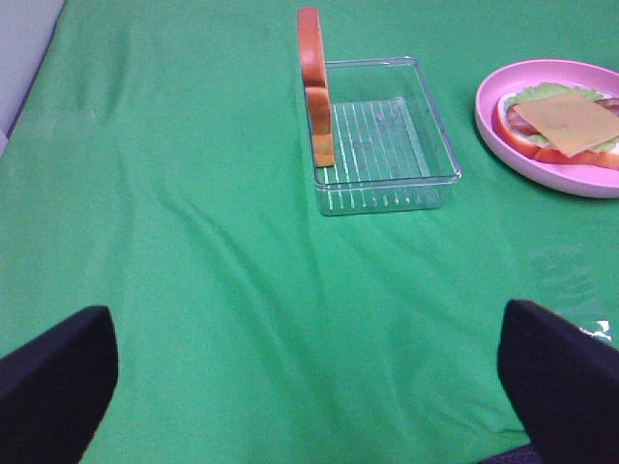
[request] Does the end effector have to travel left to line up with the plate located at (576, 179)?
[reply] No.
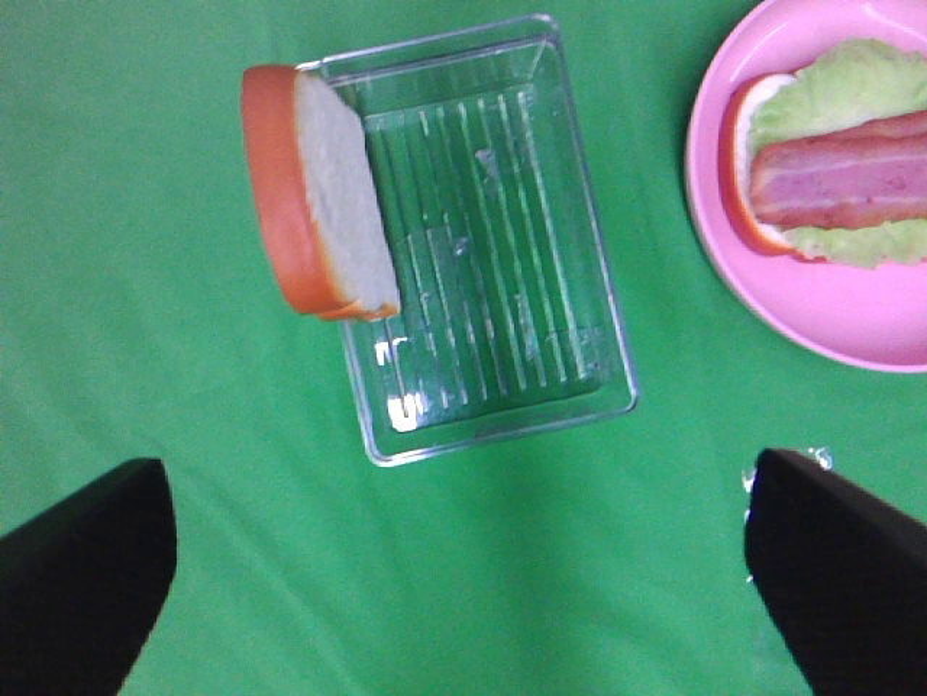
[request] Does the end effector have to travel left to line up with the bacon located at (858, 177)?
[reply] No.
